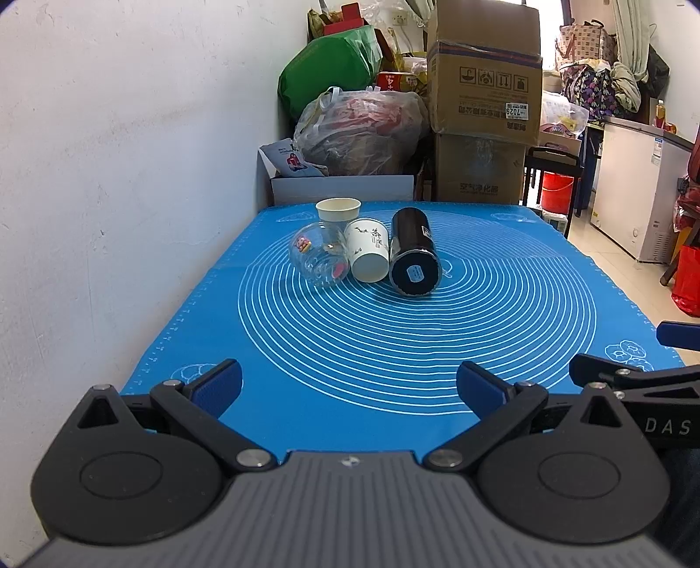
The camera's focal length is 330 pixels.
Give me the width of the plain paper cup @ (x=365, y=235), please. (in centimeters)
Approximately 5.5 cm.
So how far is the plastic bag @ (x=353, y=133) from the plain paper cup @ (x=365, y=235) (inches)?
Approximately 17.6 in.
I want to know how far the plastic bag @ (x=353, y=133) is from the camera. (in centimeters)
Approximately 75.9 cm.
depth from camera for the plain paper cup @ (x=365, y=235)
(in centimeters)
Approximately 44.0 cm.
